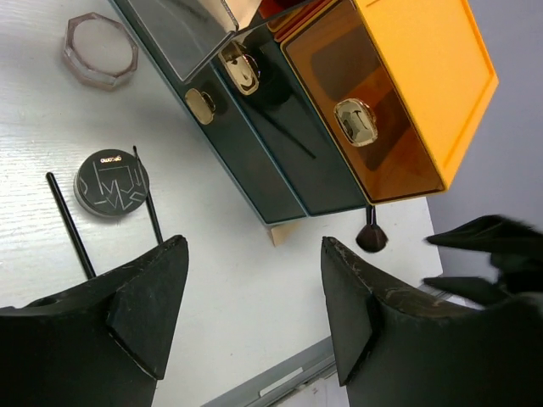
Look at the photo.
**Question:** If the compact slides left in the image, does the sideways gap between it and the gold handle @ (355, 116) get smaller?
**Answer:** no

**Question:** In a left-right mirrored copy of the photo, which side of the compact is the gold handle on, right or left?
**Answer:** left

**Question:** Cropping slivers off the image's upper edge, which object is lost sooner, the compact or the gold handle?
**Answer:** the gold handle

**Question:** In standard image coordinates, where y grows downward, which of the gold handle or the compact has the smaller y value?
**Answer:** the gold handle

